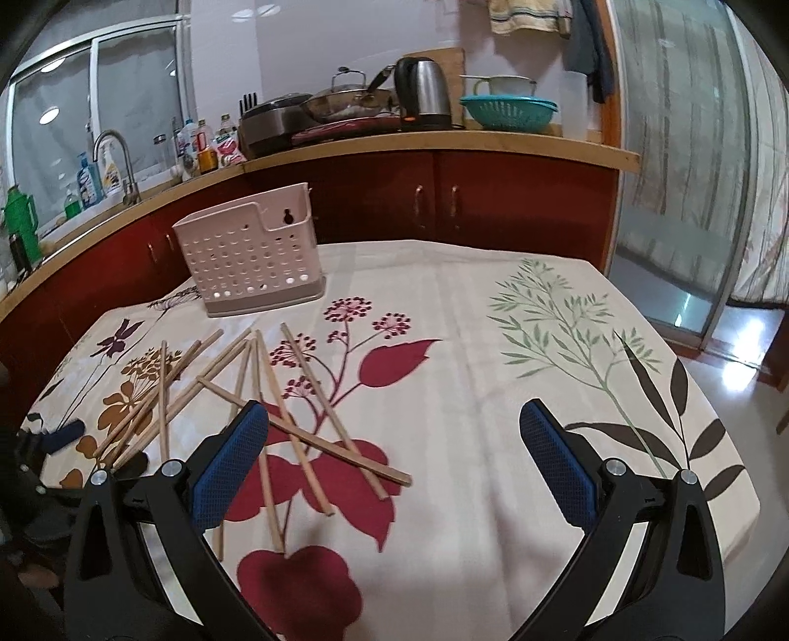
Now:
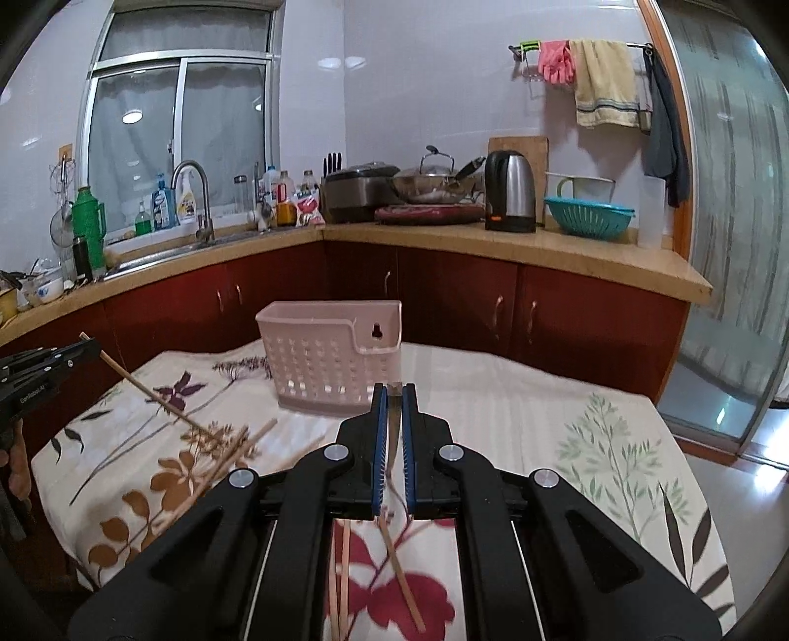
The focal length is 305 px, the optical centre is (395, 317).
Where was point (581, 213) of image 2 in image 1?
[498, 108]
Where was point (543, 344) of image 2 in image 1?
[470, 227]
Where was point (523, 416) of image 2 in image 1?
[451, 279]
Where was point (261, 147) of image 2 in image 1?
[177, 107]
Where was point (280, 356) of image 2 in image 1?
[199, 259]
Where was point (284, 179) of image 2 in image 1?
[202, 128]
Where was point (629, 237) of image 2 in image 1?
[554, 132]
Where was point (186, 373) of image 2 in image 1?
[125, 319]
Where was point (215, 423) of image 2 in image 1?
[151, 349]
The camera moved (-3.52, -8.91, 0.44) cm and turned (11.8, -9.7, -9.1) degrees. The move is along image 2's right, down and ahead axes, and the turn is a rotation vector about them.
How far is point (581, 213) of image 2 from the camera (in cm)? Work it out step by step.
Match in image 1: (498, 108)
Lens distortion: too large to triangulate
Estimated depth ≈ 69.1 cm
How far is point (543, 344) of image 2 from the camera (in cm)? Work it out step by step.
Match in image 1: (470, 227)
Lens distortion: too large to triangulate
Estimated depth ≈ 61.3 cm
